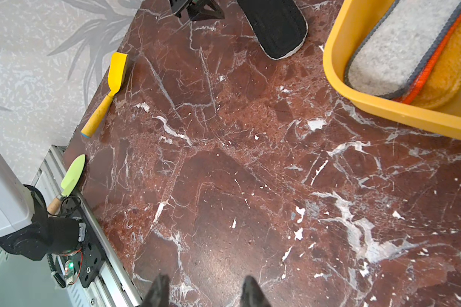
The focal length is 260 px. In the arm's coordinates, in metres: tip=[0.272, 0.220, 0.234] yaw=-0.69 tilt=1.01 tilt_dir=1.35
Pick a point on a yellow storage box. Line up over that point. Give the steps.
Yellow storage box: at (435, 125)
Spot straight below the gripper: (329, 268)
Offset right in the picture ≈ 0.105 m
Offset up in the picture ≈ 0.099 m
Picture right, in the arm's axes = (cos(yaw), sin(yaw)) = (cos(-0.69), sin(-0.69)) = (0.771, -0.637)
Picture up, in the arm's axes = (-sin(yaw), cos(yaw)) = (0.637, 0.771)
Move = offset right × picture right + offset up × picture up = 0.105 × (0.771, -0.637) + 0.099 × (0.637, 0.771) = (0.144, 0.009) m
Target = tip + move = (0.272, 0.220) + (0.144, 0.009) = (0.416, 0.229) m
Length of the move = √(0.144² + 0.009²) = 0.144 m
Lined up before moving (within 0.02 m)? 0.144 ≥ 0.02, so no
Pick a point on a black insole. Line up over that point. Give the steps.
Black insole: at (274, 8)
Spot straight below the gripper: (329, 268)
Offset right in the picture ≈ -0.016 m
Offset up in the picture ≈ 0.335 m
Picture right, in the arm's axes = (cos(yaw), sin(yaw)) = (cos(-0.69), sin(-0.69)) = (0.771, -0.637)
Picture up, in the arm's axes = (-sin(yaw), cos(yaw)) = (0.637, 0.771)
Move = offset right × picture right + offset up × picture up = -0.016 × (0.771, -0.637) + 0.335 × (0.637, 0.771) = (0.201, 0.268) m
Target = tip + move = (0.272, 0.220) + (0.201, 0.268) = (0.473, 0.488) m
Length of the move = √(0.201² + 0.268²) = 0.335 m
Lined up before moving (within 0.02 m)? 0.335 ≥ 0.02, so no
